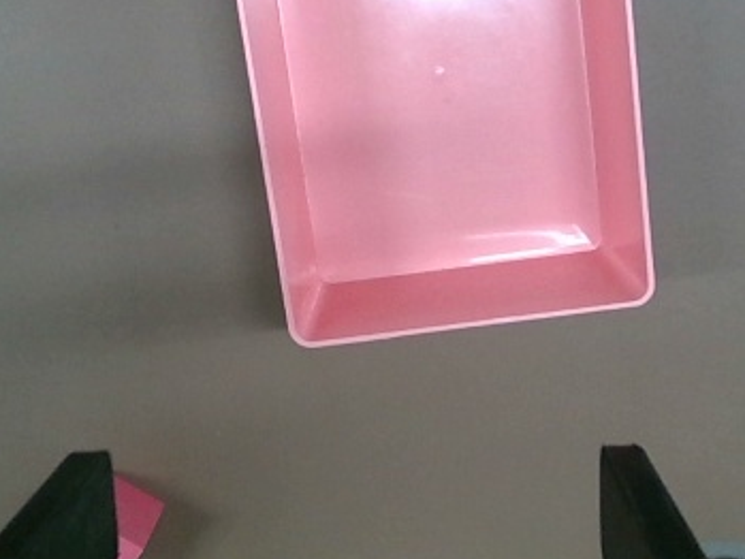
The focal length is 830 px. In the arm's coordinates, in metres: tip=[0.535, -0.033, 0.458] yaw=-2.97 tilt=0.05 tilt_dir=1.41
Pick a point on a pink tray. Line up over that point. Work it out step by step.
Pink tray: at (622, 71)
Spot straight below the gripper: (401, 141)
Offset right in the image ≈ 0.143 m
Offset up in the image ≈ 0.054 m
Image right, in the arm's axes = (cos(yaw), sin(yaw)) = (cos(-2.97), sin(-2.97)) = (-0.985, -0.171)
Image up, in the arm's axes = (-sin(yaw), cos(yaw)) = (0.171, -0.985)
Move = offset right × image right + offset up × image up = 0.143 × (-0.985, -0.171) + 0.054 × (0.171, -0.985) = (-0.132, -0.078) m
New position = tip + move = (0.535, -0.033) + (-0.132, -0.078) = (0.403, -0.111) m
Length of the move = √((-0.132)² + (-0.078)²) = 0.153 m
Lined up before the move (within 0.02 m)? 0.153 ≥ 0.02, so no
